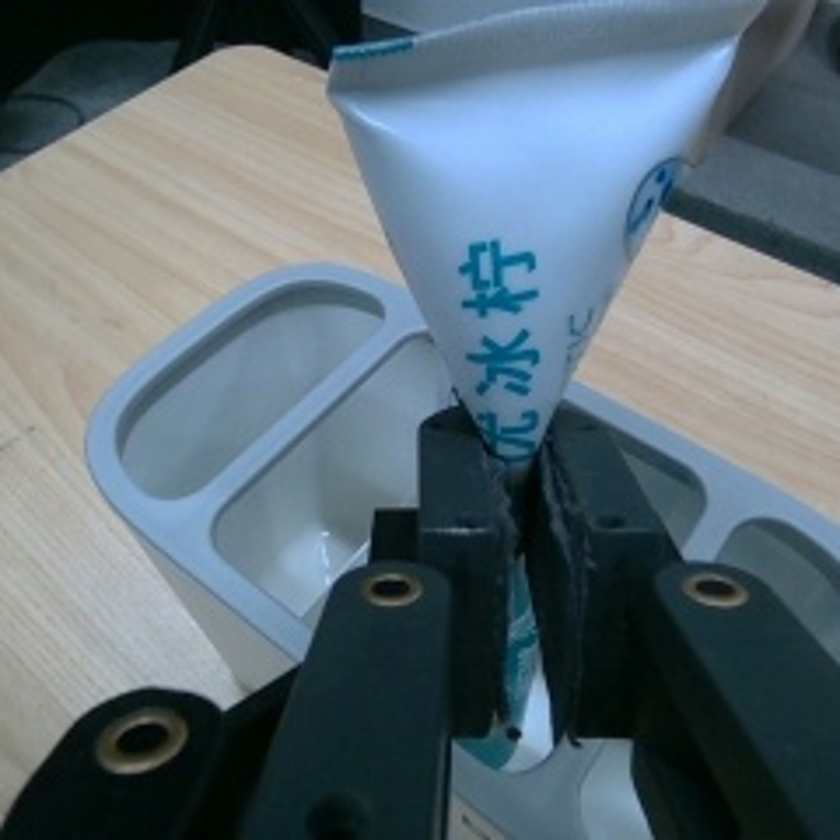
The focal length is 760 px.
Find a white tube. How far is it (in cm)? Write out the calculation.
Pixel: (526, 113)
Edge pixels: (329, 75), (643, 237)
Size in pixels = √((643 - 329)² + (237 - 75)²) = 353 px
Actual size ≈ 3.6 cm
Depth = focal length · actual size / size in pixels = 760 · 3.6 / 353 = 7.8 cm
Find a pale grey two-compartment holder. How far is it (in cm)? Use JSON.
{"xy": [309, 323], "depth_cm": 18.4}
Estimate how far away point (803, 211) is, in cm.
131.3
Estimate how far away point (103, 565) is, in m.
0.253
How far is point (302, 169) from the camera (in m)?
0.386
